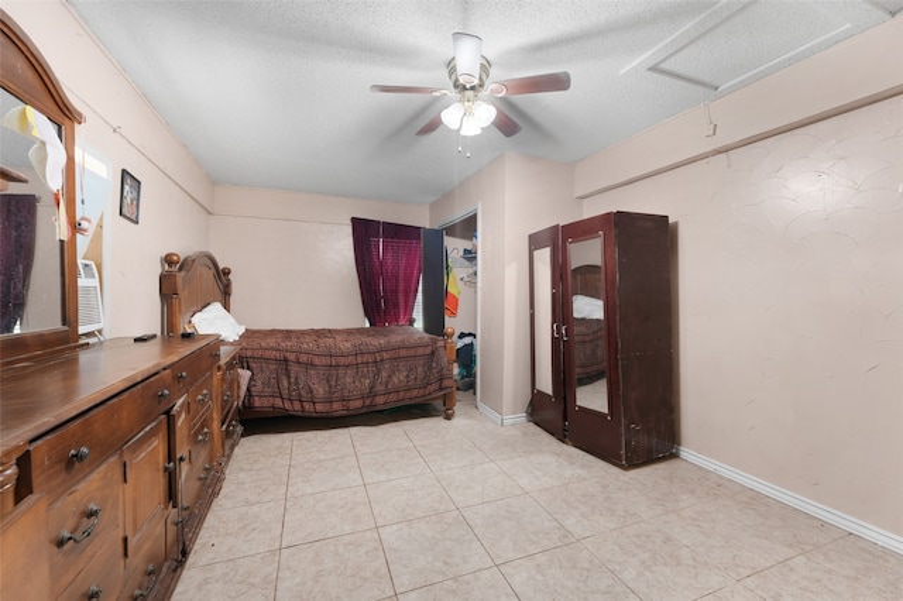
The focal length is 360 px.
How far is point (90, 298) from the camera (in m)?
1.745
